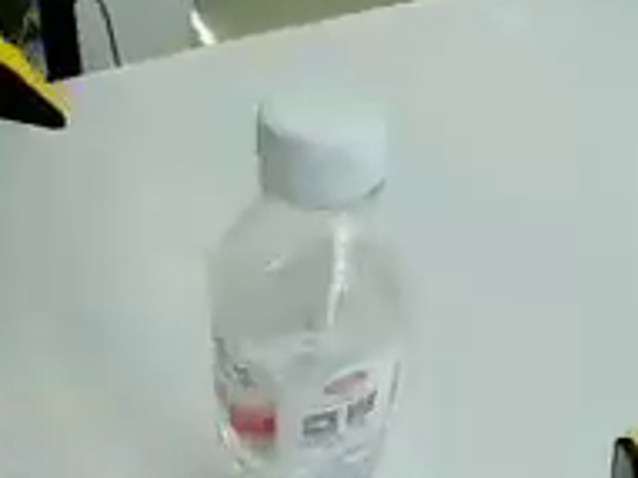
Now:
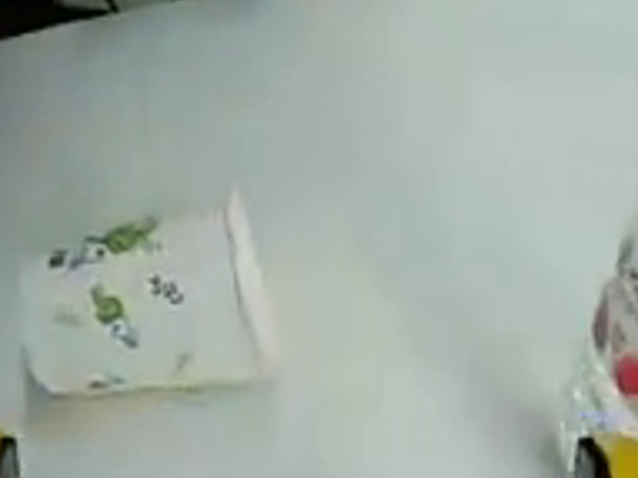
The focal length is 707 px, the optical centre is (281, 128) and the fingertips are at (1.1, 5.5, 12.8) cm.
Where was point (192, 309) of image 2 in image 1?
out of view
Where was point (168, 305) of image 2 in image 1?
out of view
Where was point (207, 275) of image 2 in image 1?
out of view
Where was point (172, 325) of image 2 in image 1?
out of view
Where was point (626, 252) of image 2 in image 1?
[215, 325]
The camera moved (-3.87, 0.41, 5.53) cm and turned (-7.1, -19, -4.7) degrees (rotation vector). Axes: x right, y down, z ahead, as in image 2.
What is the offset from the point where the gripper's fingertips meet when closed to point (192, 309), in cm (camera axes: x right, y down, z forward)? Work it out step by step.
Same point in image 1: out of view, so can't triangulate
Depth ~ 21.4 cm
Right of the camera ~ -2.8 cm
Down from the camera ~ 5.6 cm
Offset = (right, down, depth) - fingertips = (-2.8, 5.6, 21.4) - (1.1, 5.5, 12.8) = (-3.9, 0.1, 8.6) cm
Is that point where the fingertips would close? no
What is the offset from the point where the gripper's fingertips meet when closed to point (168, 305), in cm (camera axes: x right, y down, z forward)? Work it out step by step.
Same point in image 1: out of view, so can't triangulate
Depth ~ 21.5 cm
Right of the camera ~ -3.6 cm
Down from the camera ~ 5.6 cm
Offset = (right, down, depth) - fingertips = (-3.6, 5.6, 21.5) - (1.1, 5.5, 12.8) = (-4.7, 0.1, 8.7) cm
Is that point where the fingertips would close? no
